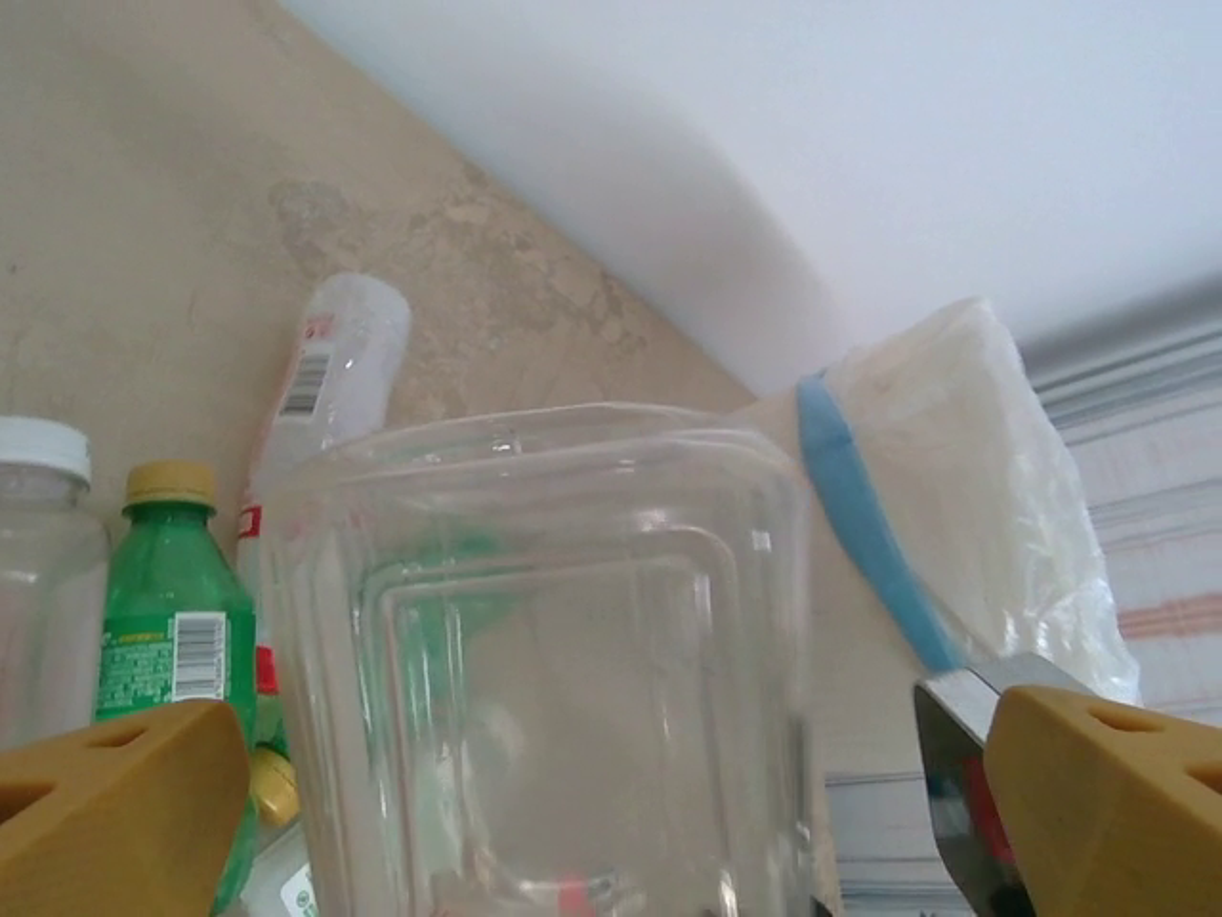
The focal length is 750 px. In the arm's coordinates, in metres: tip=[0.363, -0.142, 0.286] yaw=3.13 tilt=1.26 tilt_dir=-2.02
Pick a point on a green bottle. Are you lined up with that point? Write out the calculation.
Green bottle: pixel (172, 612)
Going straight down, the gripper lands: left of the picture
Error right in the picture ≈ 0.025 m
Error up in the picture ≈ 0.071 m
Picture right, in the arm's axes = (cos(yaw), sin(yaw)) = (cos(3.13), sin(3.13)) = (-1.000, 0.012)
Picture up, in the arm's axes = (-sin(yaw), cos(yaw)) = (-0.012, -1.000)
Move = error right * picture right + error up * picture up = 0.025 * (-1.000, 0.012) + 0.071 * (-0.012, -1.000) = (-0.026, -0.071) m
Goal = tip + move = (0.363, -0.142) + (-0.026, -0.071) = (0.337, -0.213) m
Length of the move = sqrt((-0.026)^2 + (-0.071)^2) = 0.076 m
Lined up (within 0.02 m)? 0.076 >= 0.02, so no
